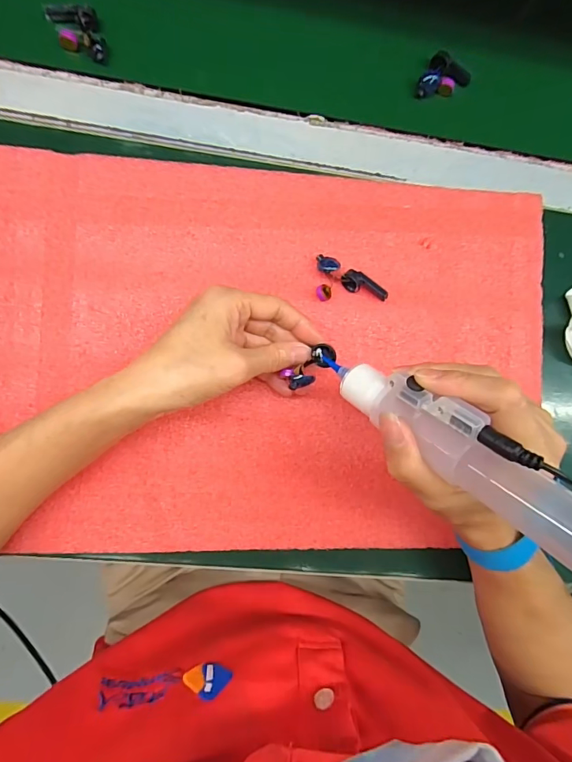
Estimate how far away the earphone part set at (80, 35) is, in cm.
30.6
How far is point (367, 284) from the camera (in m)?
0.304
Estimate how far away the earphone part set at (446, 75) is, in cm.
34.0
